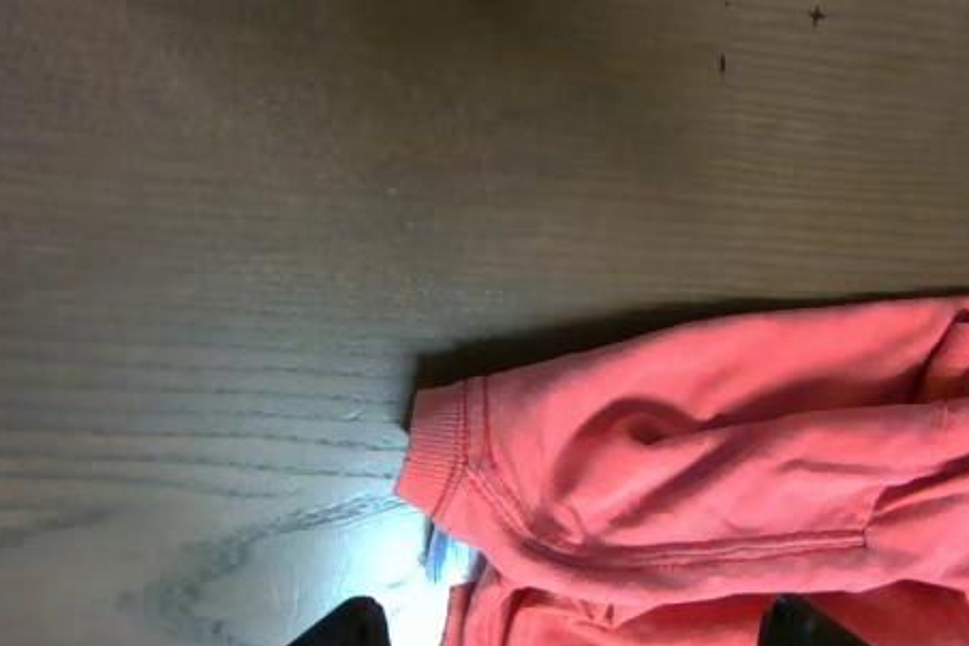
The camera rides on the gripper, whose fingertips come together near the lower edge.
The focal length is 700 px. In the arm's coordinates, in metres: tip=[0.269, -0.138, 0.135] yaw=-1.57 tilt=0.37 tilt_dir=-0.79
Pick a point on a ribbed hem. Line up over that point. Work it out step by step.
Ribbed hem: pixel (448, 437)
Going straight down, the gripper lands at: (467, 419)
Gap right in the picture ≈ -0.006 m
Gap up in the picture ≈ -0.005 m
Picture right, in the arm's axes = (cos(yaw), sin(yaw)) = (cos(-1.57), sin(-1.57)) = (0.001, -1.000)
Picture up, in the arm's axes = (-sin(yaw), cos(yaw)) = (1.000, 0.001)
Move = gap right × picture right + gap up × picture up = -0.006 × (0.001, -1.000) + (-0.005) × (1.000, 0.001) = (-0.005, 0.006) m
Target = tip + move = (0.269, -0.138) + (-0.005, 0.006) = (0.264, -0.132) m
Length of the move = √((-0.005)² + 0.006²) = 0.008 m
Lined up before the move (within 0.02 m)? 0.008 < 0.02, so yes
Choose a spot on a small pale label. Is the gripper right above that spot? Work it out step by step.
Small pale label: pixel (439, 559)
Going straight down, the gripper lands at: (467, 419)
Gap right in the picture ≈ -0.009 m
Gap up in the picture ≈ -0.055 m
Picture right, in the arm's axes = (cos(yaw), sin(yaw)) = (cos(-1.57), sin(-1.57)) = (0.001, -1.000)
Picture up, in the arm's axes = (-sin(yaw), cos(yaw)) = (1.000, 0.001)
Move = gap right × picture right + gap up × picture up = -0.009 × (0.001, -1.000) + (-0.055) × (1.000, 0.001) = (-0.055, 0.009) m
Target = tip + move = (0.269, -0.138) + (-0.055, 0.009) = (0.214, -0.129) m
Length of the move = √((-0.055)² + 0.009²) = 0.056 m
Lined up (within 0.02 m)? 0.056 ≥ 0.02, so no
